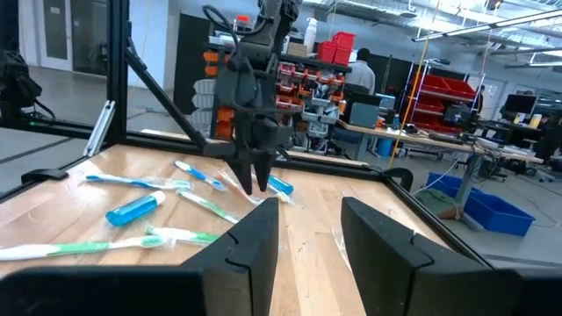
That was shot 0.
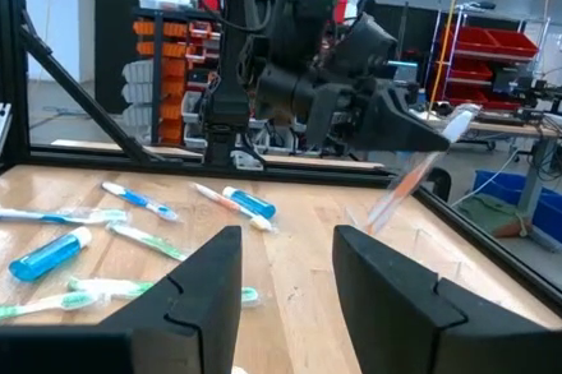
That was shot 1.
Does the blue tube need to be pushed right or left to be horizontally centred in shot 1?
right
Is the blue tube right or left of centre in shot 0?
left
